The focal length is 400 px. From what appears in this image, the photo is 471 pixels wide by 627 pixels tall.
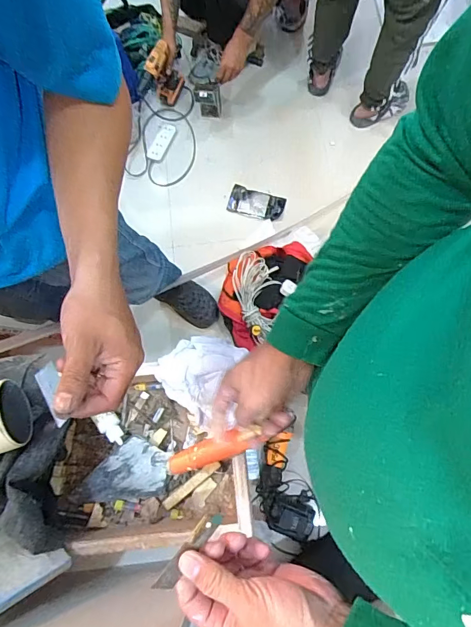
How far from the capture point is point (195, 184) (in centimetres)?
146.5

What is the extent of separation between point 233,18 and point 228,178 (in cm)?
48.3

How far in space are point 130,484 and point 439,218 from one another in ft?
1.781

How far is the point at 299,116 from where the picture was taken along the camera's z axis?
1.523 meters

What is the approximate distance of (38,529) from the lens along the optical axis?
495 mm

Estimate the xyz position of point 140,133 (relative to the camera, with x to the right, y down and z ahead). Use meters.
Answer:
(-0.357, -0.676, 1.507)

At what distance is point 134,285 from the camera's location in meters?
0.832

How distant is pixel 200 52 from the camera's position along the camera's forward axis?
1548mm

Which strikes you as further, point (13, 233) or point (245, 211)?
point (245, 211)

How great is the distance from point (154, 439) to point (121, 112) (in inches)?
18.10

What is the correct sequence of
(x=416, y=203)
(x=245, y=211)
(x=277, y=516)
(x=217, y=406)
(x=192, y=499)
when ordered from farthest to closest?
(x=245, y=211)
(x=277, y=516)
(x=192, y=499)
(x=217, y=406)
(x=416, y=203)

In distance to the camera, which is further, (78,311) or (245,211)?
(245,211)

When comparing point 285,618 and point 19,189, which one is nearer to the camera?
point 285,618

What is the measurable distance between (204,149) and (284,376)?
129.1cm

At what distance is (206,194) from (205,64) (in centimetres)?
54.1

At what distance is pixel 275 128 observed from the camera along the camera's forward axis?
1533mm

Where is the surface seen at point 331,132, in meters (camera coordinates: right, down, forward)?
(0.354, -0.672, 1.488)

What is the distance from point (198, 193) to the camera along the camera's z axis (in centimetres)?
145.5

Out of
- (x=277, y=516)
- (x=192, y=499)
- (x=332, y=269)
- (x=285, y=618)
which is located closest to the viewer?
(x=285, y=618)

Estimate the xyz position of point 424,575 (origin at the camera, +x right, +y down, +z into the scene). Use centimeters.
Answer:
(9.9, 13.8, 21.1)

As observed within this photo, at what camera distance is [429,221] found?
340 mm

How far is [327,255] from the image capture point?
380 millimetres

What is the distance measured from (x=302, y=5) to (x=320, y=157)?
0.591 m
